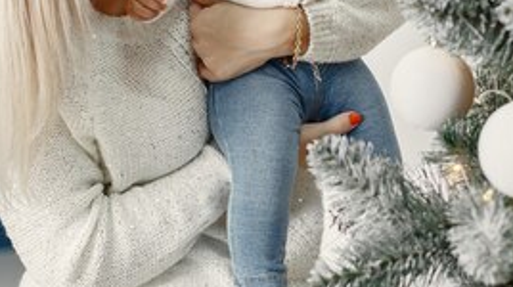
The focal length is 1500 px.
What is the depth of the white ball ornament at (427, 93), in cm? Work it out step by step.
Endpoints: (432, 45), (432, 131)
Actual span ≈ 6.4 cm
Span in the image = 131 - 45 = 86 px
Distance from the camera = focal length · actual span / span in the image = 1500 · 6.4 / 86 = 111.6 cm
